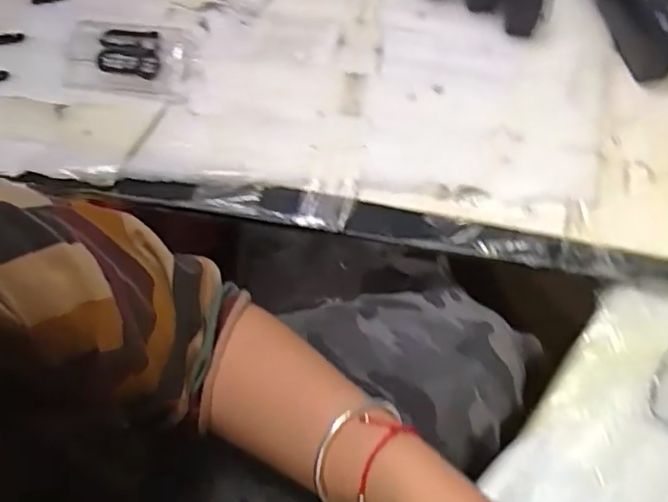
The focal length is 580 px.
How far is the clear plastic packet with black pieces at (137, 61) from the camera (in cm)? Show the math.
Endpoints: (67, 50), (190, 67)
Physical size ~ 9.7 cm
Apparent size = sqrt((190 - 67)**2 + (67 - 50)**2) = 124 px
Depth = focal length * physical size / apparent size = 580 * 9.7 / 124 = 45.4 cm
